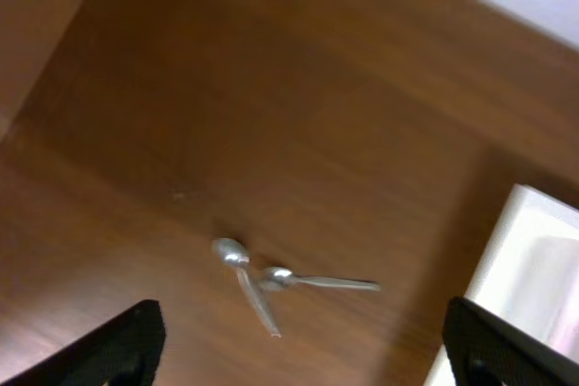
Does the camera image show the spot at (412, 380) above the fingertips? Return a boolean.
false
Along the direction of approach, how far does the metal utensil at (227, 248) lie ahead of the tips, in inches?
10.5 inches
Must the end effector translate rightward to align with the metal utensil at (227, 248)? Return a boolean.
false
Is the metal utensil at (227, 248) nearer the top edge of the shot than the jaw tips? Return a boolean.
true
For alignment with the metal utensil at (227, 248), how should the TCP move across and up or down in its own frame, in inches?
left by 3.6 inches and down by 6.5 inches
